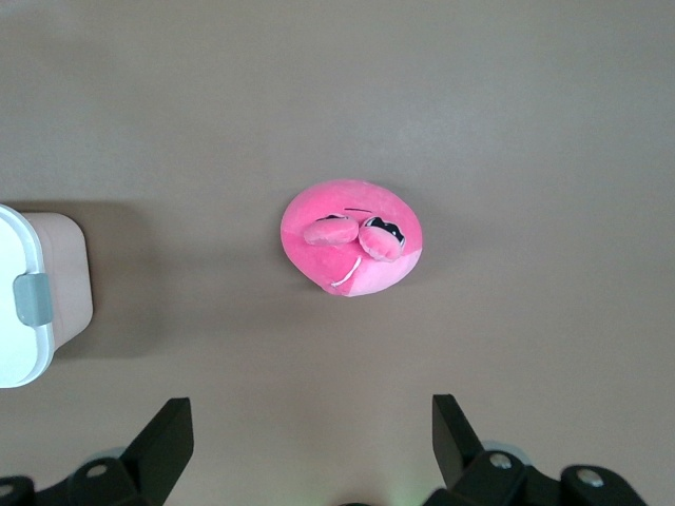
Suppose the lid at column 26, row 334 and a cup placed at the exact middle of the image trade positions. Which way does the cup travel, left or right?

left

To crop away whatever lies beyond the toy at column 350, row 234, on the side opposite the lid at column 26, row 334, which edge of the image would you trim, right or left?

right

